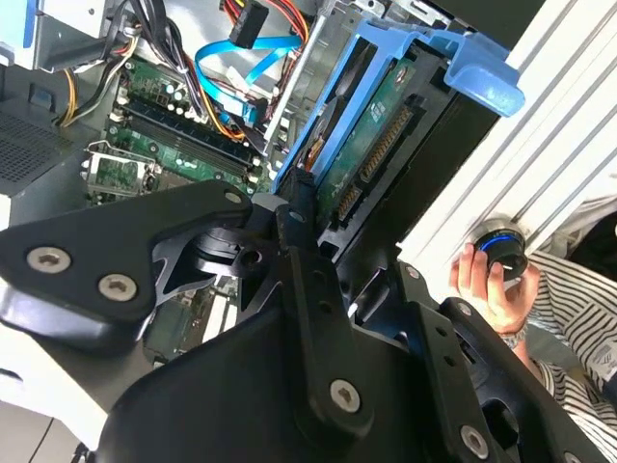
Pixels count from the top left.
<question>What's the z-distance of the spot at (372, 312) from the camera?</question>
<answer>About 12.2 centimeters</answer>
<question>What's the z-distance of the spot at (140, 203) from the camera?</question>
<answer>About 8.9 centimeters</answer>
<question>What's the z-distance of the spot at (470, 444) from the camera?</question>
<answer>About 6.6 centimeters</answer>
